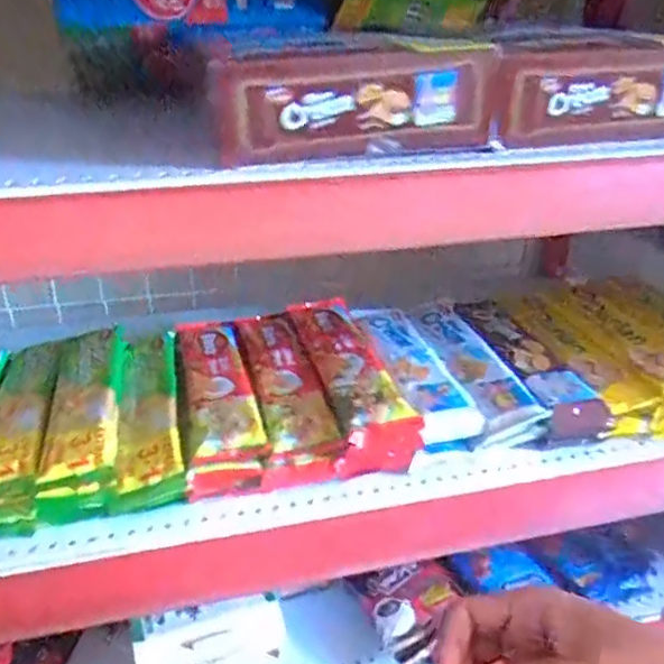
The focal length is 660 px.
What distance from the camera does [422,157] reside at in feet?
1.224

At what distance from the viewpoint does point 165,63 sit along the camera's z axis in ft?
1.629

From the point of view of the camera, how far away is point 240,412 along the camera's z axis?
498mm

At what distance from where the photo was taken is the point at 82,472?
44.1 cm

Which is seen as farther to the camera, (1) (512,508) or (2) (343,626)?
(2) (343,626)

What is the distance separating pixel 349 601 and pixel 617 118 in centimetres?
46.1

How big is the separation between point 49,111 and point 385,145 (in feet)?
1.083

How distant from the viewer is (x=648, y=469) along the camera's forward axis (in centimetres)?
52.4

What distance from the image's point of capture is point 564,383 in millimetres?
541

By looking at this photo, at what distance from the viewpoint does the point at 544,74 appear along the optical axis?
379 mm

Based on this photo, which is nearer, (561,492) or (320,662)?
(561,492)

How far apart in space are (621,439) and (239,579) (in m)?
0.316

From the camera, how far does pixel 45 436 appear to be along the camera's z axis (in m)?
0.474

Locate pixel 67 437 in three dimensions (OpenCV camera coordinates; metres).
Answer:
(-0.188, 0.075, 0.466)

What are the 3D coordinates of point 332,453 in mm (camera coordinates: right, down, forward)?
(0, 88, 477)

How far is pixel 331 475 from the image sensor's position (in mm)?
482

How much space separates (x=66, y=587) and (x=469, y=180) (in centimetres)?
36.0

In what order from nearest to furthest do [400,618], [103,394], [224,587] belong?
1. [224,587]
2. [103,394]
3. [400,618]

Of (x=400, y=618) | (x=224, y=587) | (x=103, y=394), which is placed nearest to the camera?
(x=224, y=587)

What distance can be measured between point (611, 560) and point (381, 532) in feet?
1.055

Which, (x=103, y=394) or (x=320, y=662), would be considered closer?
(x=103, y=394)

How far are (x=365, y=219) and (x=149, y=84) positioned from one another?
0.765 feet

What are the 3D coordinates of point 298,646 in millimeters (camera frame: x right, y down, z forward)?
(-30, 282, 594)
